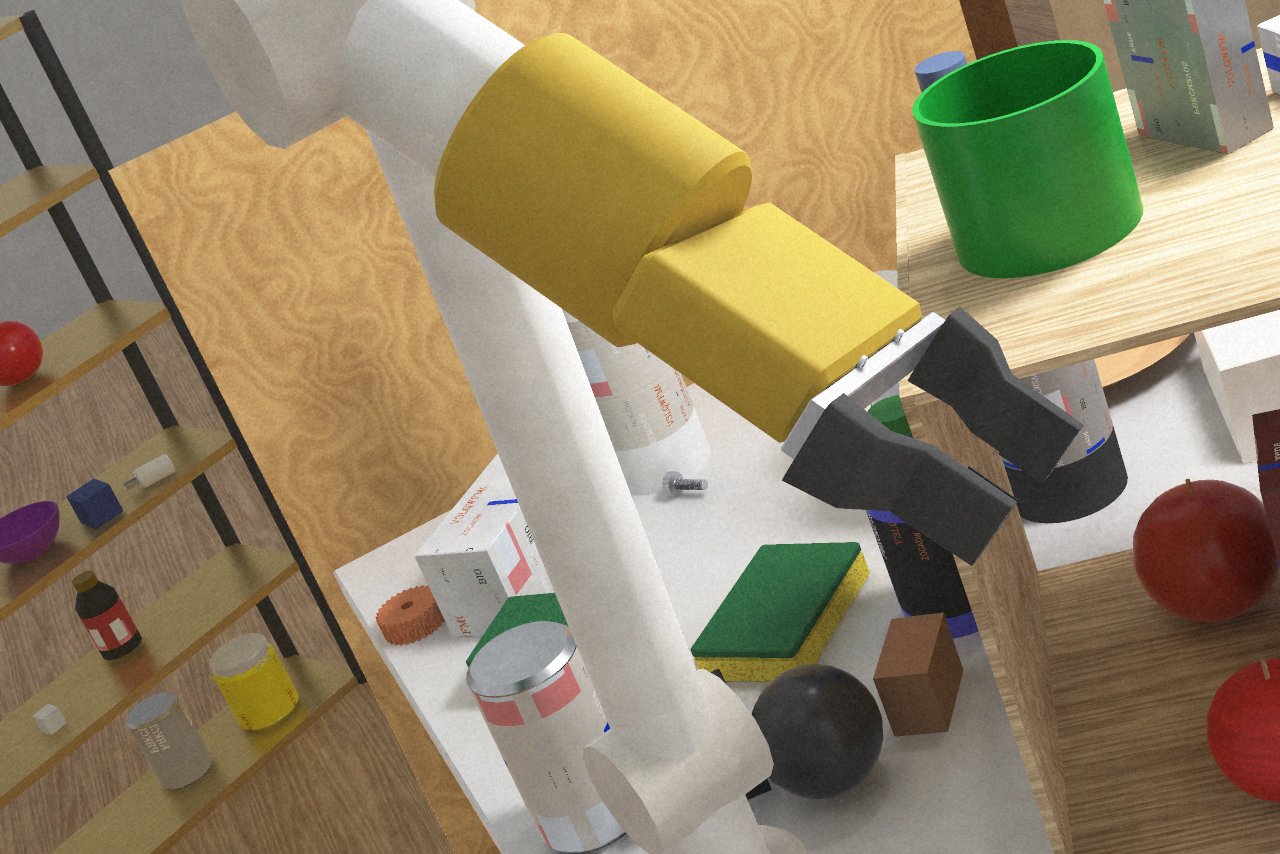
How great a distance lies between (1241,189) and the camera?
2.979 ft

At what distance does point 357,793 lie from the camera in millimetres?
2492

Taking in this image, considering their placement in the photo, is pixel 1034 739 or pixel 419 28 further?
pixel 1034 739

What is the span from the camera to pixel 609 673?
36.73 inches

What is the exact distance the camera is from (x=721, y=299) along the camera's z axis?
0.553 meters

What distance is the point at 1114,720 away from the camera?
3.499ft

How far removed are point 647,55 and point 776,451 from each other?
405 millimetres

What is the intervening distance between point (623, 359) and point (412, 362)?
0.316 metres

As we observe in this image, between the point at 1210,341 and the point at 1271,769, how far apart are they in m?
0.383

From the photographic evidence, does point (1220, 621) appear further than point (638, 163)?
Yes

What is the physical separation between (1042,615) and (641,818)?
31.9 centimetres

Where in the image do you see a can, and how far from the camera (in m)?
[545, 730], 1.095 m

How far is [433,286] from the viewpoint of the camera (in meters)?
0.839

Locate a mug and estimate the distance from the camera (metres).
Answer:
(1029,160), 0.879 metres

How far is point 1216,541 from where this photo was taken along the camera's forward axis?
3.501 ft

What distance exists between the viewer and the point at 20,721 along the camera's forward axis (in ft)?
8.261

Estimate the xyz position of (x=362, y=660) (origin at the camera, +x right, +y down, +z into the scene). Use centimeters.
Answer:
(-24.5, 20.6, 176.4)

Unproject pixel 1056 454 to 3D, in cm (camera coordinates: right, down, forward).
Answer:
(12.7, 0.8, 60.8)

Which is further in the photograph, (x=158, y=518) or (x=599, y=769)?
(x=158, y=518)
